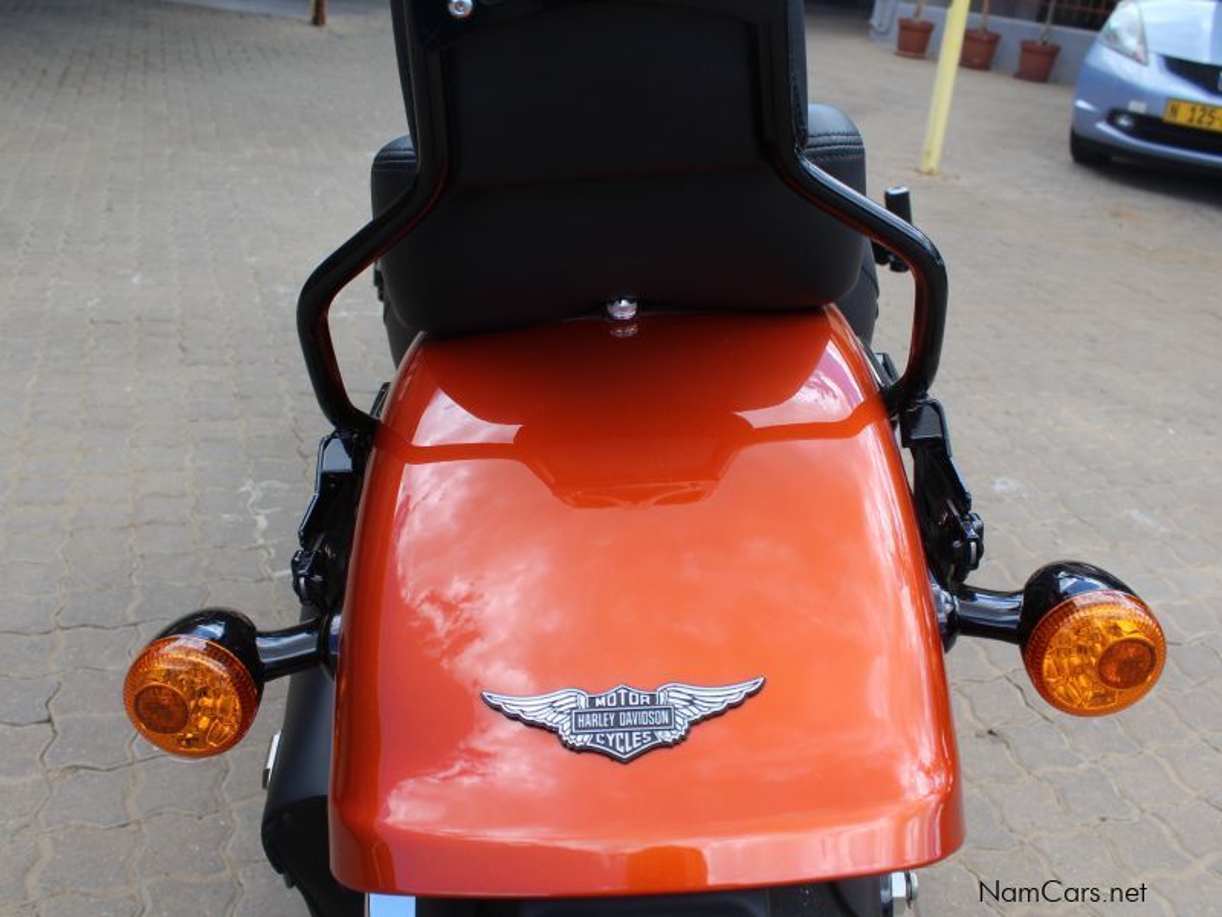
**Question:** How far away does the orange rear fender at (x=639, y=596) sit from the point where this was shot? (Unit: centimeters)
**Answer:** 64.5 cm

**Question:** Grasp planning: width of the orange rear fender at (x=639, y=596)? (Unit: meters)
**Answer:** 0.230 m

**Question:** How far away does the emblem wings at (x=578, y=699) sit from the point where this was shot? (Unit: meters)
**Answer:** 0.618 m

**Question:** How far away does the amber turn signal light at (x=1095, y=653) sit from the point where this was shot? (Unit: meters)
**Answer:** 0.657 m

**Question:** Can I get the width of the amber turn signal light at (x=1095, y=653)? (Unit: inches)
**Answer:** 2.2 in

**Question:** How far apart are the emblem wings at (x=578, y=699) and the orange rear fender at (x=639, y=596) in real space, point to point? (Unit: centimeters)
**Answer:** 5.1 cm

